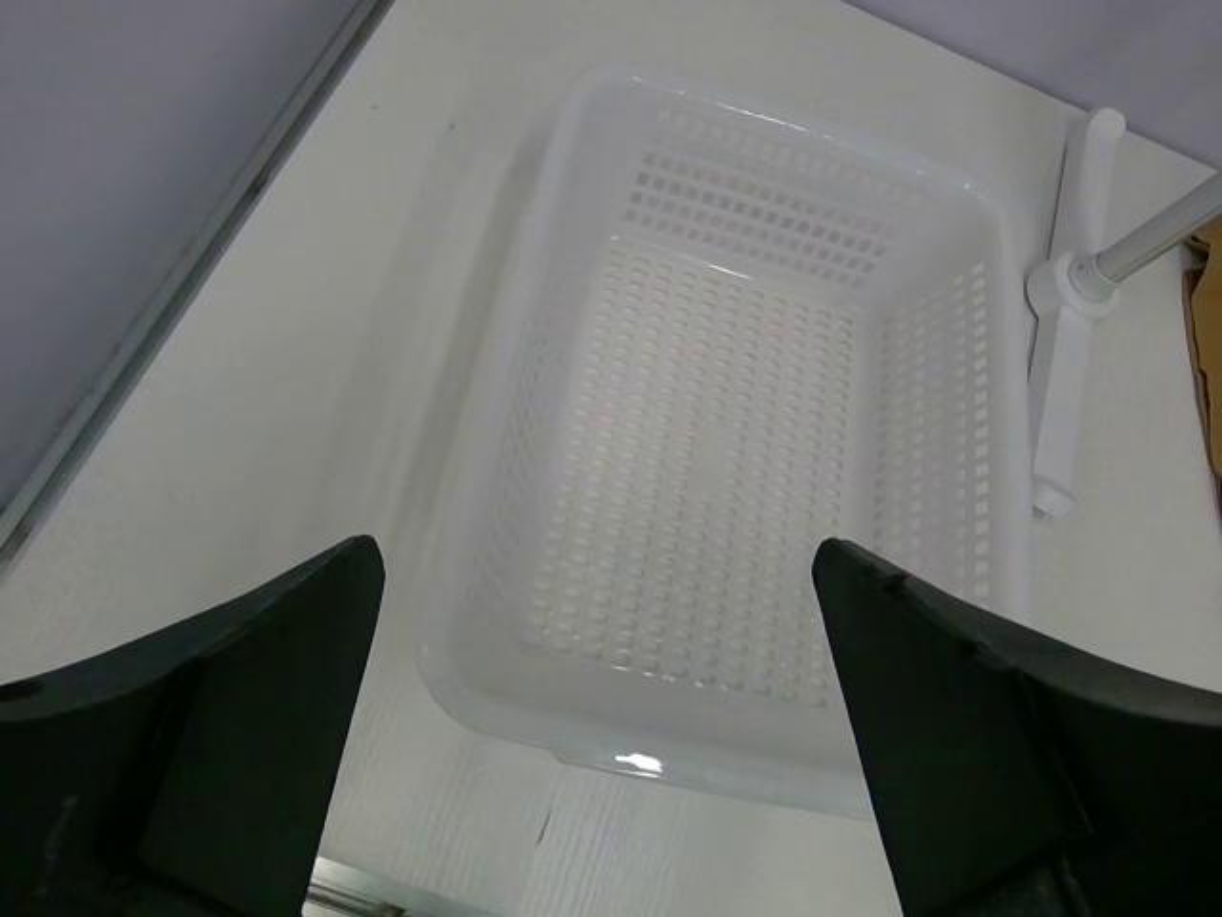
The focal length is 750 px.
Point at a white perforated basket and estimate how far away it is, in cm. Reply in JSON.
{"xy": [753, 354], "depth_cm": 47.0}
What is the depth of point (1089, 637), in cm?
45.6
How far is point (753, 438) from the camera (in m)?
0.450
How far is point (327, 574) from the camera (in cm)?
12.2
